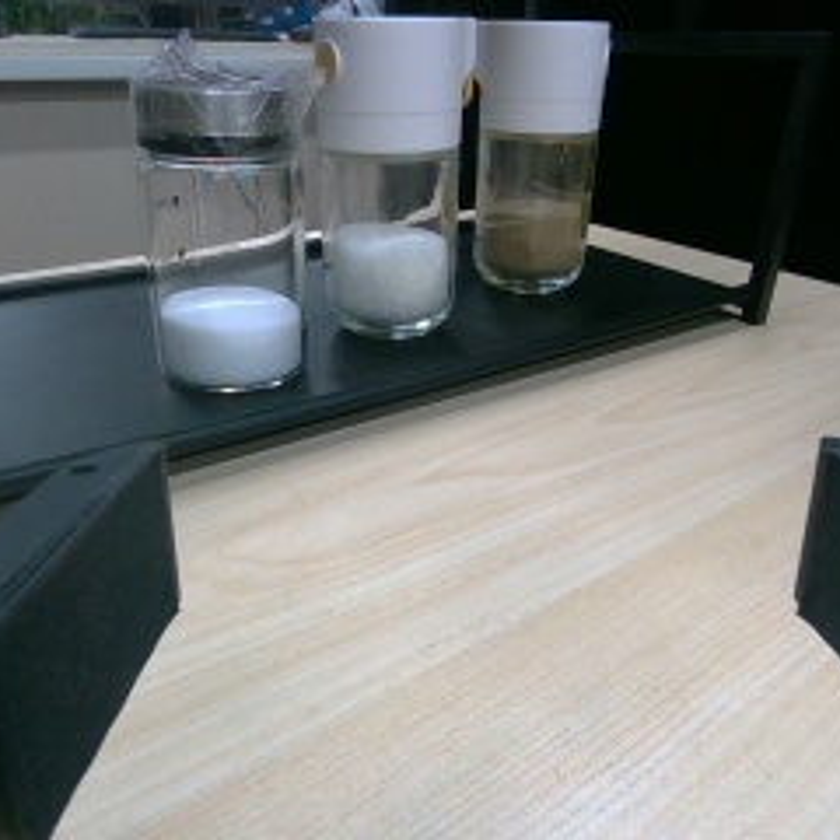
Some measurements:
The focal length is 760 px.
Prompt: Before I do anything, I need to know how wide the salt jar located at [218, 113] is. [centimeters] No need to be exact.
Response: 5

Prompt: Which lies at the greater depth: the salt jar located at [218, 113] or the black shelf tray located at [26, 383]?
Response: black shelf tray

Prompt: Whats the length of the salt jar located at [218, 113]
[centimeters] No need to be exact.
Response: 11

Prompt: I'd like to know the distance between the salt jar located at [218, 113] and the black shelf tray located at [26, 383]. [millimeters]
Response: 130

